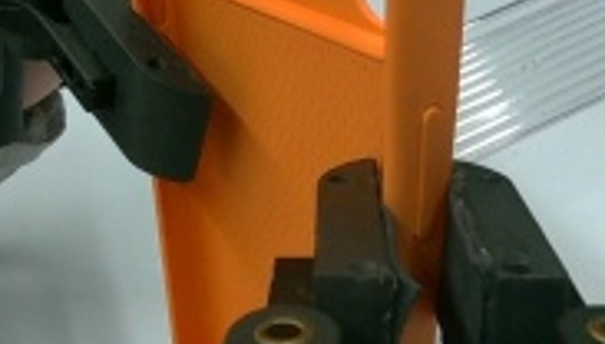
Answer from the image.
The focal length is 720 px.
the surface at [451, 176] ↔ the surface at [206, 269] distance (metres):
0.09
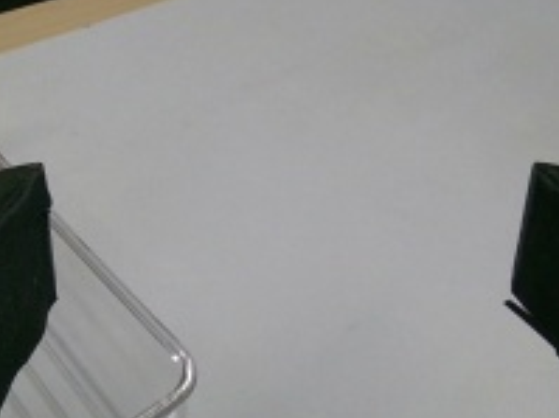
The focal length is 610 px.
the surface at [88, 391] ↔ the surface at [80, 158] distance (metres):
0.14
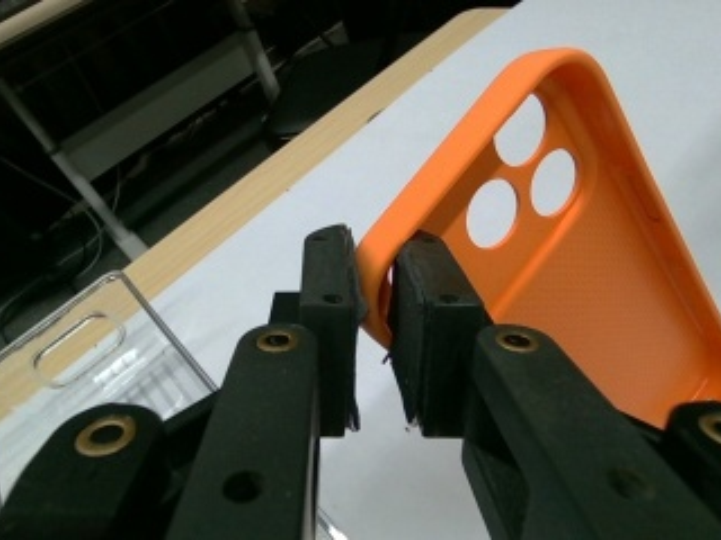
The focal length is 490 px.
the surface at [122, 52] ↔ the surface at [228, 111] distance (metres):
0.50
